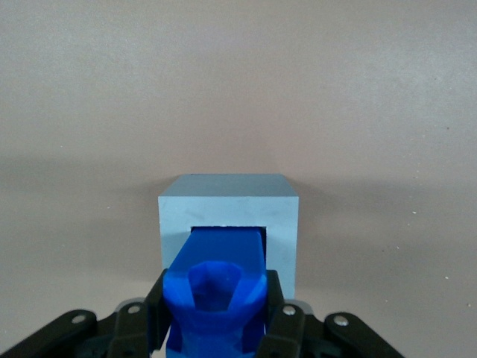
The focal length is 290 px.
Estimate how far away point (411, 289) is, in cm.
28.7
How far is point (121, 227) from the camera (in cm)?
26.9
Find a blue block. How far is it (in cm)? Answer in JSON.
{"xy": [214, 283], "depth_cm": 14.4}
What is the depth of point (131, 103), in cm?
24.7
